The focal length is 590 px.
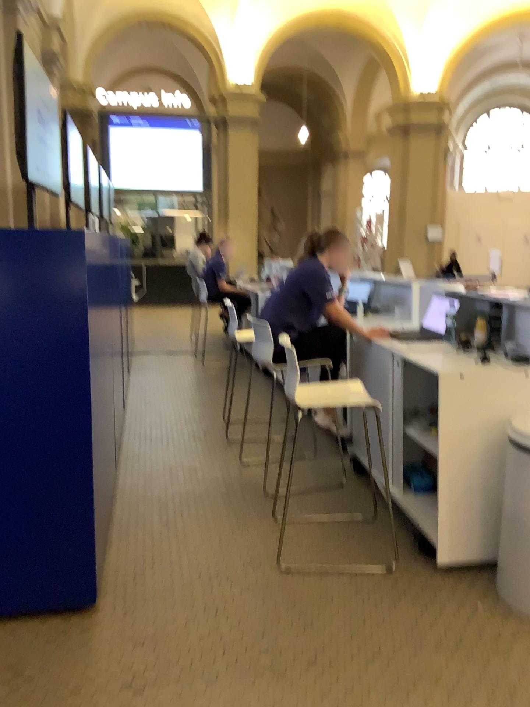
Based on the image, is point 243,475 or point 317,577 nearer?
point 317,577

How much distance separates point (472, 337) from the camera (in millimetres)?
3346

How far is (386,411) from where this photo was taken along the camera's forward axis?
3.27 m

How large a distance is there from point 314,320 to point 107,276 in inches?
54.9

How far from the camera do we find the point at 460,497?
8.41 ft

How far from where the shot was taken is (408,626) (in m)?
2.26

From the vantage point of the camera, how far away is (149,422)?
4.66 meters

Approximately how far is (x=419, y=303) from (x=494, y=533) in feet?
6.10

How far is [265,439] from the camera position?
439cm

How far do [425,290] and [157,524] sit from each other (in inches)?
93.8

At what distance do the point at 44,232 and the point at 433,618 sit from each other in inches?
82.1

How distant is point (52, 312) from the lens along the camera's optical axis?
218cm

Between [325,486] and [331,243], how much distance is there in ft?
4.75

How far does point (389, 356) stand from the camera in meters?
3.17

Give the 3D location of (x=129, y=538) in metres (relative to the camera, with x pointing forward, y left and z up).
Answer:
(2.88, 0.67, -0.91)

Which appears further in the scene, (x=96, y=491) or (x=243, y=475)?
(x=243, y=475)

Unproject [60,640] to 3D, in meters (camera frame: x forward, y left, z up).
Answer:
(2.15, 0.75, -1.05)

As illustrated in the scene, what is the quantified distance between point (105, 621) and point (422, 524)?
1476 millimetres

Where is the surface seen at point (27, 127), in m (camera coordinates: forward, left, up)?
(2.27, 0.92, 0.86)

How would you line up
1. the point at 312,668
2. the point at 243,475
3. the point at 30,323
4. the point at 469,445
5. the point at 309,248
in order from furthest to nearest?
the point at 243,475 > the point at 309,248 > the point at 469,445 > the point at 30,323 > the point at 312,668

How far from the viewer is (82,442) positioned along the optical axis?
2.24 meters

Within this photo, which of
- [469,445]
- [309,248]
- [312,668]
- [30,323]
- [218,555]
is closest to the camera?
[312,668]

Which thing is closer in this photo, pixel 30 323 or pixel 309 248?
pixel 30 323
